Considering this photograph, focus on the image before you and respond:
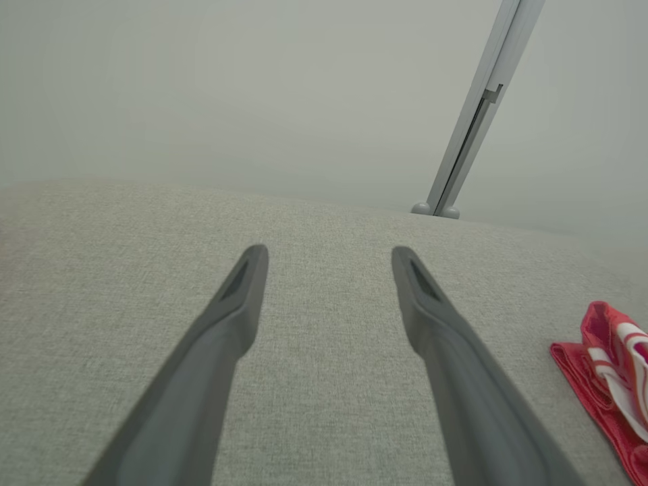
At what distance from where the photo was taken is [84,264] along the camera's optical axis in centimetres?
25.6

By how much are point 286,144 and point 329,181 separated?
0.378 ft

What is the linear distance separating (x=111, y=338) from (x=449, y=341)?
20.9cm

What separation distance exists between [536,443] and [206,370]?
0.200 feet

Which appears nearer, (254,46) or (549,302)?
(549,302)

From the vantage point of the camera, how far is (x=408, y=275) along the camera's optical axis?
90mm

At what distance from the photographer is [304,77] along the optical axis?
0.58 metres

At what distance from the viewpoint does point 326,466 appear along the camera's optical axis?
16.5 cm

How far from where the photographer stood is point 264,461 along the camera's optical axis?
6.47 inches

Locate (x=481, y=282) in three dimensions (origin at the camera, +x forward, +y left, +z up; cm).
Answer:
(30.2, -14.7, -3.7)

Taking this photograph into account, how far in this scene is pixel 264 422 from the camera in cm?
17.8

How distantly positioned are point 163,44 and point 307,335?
1.921ft

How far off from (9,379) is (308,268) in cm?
19.6

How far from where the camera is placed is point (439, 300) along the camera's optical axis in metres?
0.08

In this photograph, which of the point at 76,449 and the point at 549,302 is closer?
the point at 76,449

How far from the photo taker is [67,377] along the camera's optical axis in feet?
0.60

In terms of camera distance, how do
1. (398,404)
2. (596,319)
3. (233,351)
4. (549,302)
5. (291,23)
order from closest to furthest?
1. (233,351)
2. (398,404)
3. (596,319)
4. (549,302)
5. (291,23)

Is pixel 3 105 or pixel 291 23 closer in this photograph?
pixel 291 23

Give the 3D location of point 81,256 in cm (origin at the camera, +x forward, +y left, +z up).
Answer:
(26.4, 19.0, -1.0)

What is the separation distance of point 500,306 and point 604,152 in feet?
2.04

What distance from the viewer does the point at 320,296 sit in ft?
0.84

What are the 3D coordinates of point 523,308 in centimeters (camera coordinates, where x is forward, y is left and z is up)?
(27.8, -17.3, -5.7)

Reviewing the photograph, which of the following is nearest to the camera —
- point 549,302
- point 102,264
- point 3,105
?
point 102,264
